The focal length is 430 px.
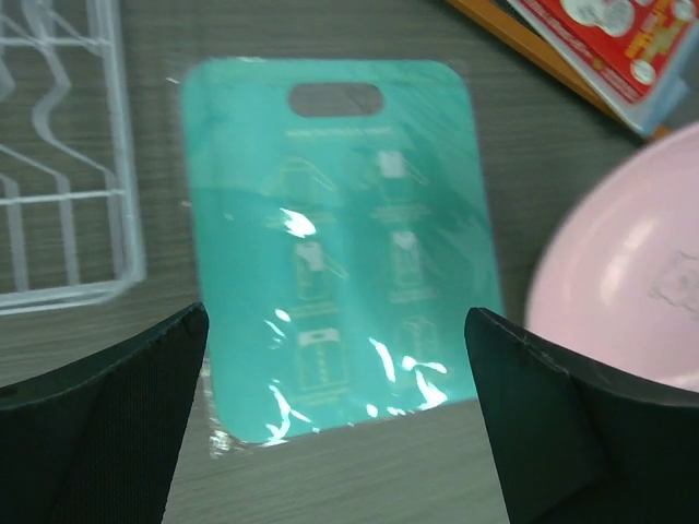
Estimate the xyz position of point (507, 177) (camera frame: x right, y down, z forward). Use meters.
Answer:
(0.144, -0.080, 0.392)

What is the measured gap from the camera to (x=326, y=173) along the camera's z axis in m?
0.351

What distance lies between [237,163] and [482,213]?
0.214 meters

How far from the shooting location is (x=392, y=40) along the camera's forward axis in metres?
0.378

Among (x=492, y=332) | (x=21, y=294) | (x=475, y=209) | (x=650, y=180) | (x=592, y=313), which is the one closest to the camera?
(x=492, y=332)

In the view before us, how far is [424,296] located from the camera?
36.1 cm

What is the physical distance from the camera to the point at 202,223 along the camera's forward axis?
1.063 ft

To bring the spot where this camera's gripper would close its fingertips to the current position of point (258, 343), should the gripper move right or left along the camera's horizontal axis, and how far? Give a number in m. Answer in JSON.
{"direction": "left", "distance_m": 0.067}

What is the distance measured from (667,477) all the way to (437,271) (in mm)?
307

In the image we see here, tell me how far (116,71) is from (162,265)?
152 millimetres

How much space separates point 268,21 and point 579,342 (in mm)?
335

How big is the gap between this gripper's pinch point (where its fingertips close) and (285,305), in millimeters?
190

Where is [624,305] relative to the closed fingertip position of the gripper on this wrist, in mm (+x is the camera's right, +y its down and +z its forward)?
(157, 5, 90)

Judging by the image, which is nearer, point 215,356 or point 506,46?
point 215,356

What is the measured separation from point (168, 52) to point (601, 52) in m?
0.375

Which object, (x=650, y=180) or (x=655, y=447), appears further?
(x=650, y=180)

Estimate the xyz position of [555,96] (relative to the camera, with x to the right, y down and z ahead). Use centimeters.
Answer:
(20.0, -16.3, 41.4)

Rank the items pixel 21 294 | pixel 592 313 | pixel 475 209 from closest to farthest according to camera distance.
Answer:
pixel 592 313
pixel 21 294
pixel 475 209

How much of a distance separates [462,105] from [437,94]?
1.01 inches

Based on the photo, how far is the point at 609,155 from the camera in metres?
0.423

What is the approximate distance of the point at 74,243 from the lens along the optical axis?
0.990ft

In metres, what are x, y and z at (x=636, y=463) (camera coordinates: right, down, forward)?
(0.044, 0.031, 0.066)

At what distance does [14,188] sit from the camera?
0.296m

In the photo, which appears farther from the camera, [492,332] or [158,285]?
[158,285]

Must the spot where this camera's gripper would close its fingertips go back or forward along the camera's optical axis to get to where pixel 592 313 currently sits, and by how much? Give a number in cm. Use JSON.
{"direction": "forward", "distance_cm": 9.1}

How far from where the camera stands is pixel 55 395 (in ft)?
0.237

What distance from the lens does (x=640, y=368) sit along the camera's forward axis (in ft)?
0.817
